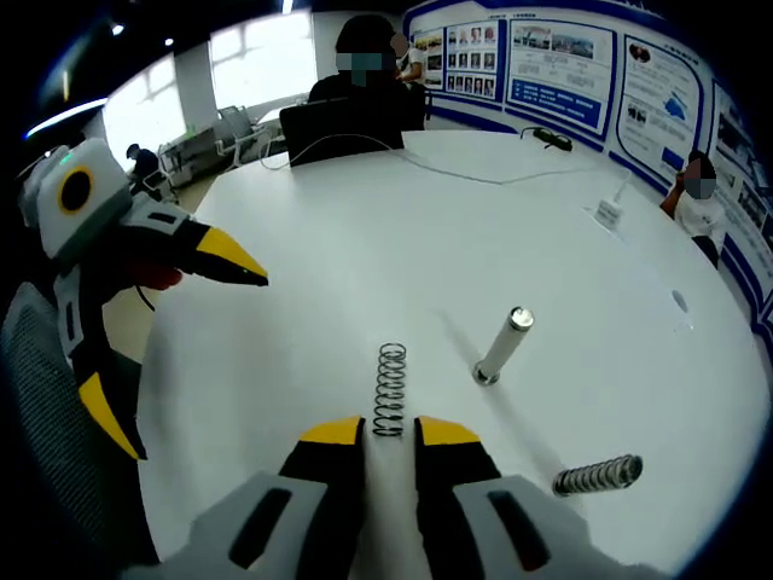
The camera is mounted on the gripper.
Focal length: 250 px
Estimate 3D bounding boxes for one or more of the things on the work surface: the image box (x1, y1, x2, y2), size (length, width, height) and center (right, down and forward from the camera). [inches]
- silver metal cylinder: [472, 307, 534, 385]; [0.5, 0.4, 2.3]; [2.2, 1.3, 4.6] in

